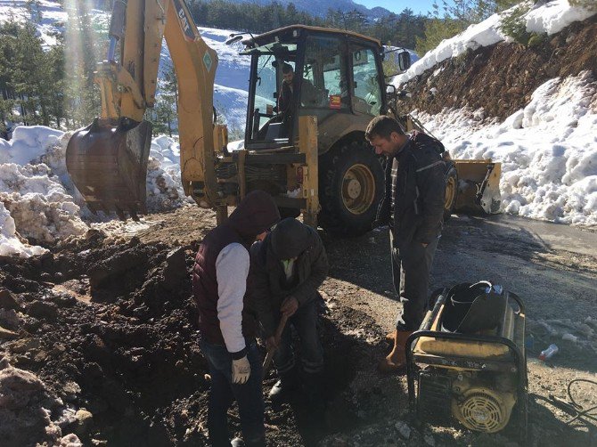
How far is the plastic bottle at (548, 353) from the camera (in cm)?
355.5
